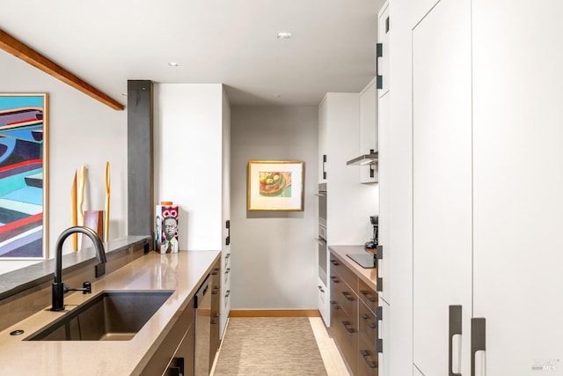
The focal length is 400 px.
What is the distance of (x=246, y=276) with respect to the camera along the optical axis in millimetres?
4699

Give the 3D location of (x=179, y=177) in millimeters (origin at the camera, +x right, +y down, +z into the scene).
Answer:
(-931, -96, 3629)

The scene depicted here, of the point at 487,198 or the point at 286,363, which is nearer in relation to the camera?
the point at 487,198

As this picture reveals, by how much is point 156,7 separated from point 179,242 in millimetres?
2102

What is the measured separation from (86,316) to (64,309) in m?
0.17

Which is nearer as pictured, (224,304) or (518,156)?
(518,156)

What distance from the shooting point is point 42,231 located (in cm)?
455

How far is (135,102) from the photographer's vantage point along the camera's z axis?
3.54 m

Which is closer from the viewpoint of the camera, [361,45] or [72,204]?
[361,45]

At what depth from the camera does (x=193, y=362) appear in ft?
7.59

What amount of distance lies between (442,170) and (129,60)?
2.67 meters

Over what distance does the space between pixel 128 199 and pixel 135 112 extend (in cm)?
77

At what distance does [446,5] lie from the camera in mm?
1051

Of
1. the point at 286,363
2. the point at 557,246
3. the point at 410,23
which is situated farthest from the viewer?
the point at 286,363

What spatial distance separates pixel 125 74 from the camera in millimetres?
3398

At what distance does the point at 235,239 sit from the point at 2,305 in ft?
10.6

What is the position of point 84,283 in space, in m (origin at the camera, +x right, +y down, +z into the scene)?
(-1.01, 0.49, 2.06)

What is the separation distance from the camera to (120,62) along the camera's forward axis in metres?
3.06

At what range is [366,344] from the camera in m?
2.58

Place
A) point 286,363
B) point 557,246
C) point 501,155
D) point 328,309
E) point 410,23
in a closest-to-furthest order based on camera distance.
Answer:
point 557,246, point 501,155, point 410,23, point 286,363, point 328,309

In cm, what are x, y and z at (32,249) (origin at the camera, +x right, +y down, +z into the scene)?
(-282, 70, 454)

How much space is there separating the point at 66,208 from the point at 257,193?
86.3 inches

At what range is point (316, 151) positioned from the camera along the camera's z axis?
477 cm
